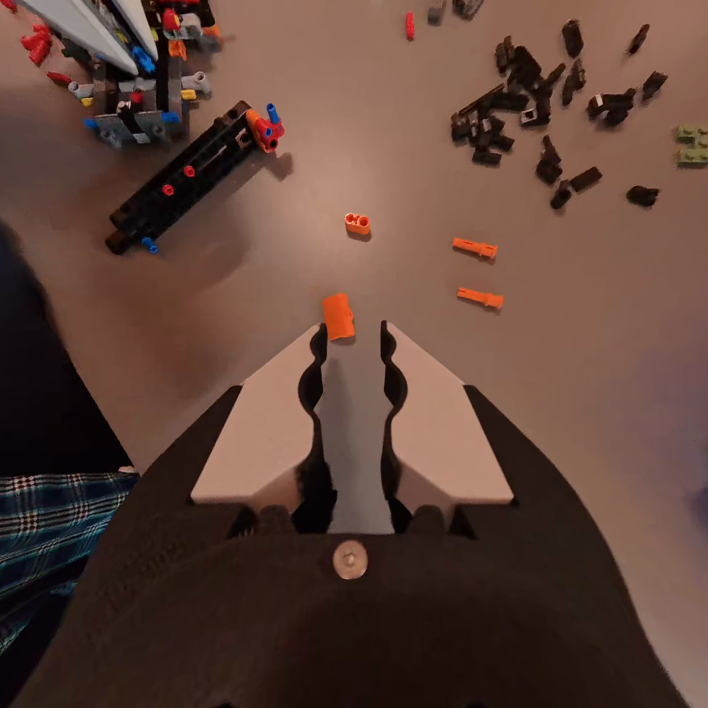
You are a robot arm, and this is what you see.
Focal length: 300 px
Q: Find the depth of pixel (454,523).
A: roughly 64 millimeters
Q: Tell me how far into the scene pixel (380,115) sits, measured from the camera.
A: roughly 191 millimeters
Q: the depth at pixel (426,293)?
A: roughly 175 millimeters
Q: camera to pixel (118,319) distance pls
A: roughly 184 millimeters
